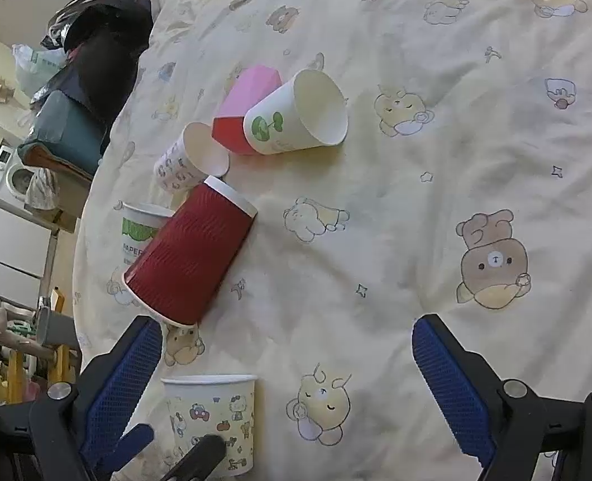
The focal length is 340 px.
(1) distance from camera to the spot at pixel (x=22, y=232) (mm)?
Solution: 2059
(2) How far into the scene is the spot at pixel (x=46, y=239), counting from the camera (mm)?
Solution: 2238
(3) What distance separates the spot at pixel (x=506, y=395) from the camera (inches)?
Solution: 2.7
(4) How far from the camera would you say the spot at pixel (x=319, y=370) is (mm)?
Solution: 230
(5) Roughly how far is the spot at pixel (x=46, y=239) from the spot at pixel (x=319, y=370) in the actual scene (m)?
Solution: 2.852
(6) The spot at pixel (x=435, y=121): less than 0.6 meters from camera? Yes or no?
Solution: Yes.
